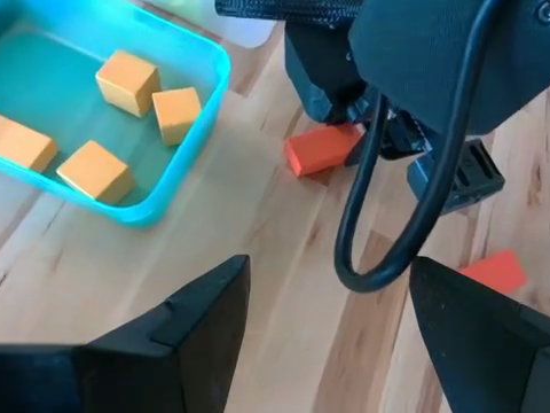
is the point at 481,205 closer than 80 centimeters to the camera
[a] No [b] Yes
b
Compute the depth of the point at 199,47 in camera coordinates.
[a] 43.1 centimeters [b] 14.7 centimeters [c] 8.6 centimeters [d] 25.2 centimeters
d
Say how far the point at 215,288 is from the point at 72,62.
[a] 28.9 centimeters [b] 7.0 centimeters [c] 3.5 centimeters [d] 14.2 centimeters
a
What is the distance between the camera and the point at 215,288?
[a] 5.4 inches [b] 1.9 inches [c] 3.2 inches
c
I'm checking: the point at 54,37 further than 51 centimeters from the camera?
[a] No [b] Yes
a
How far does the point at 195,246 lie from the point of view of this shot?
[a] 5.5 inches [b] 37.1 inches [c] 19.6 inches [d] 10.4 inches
d
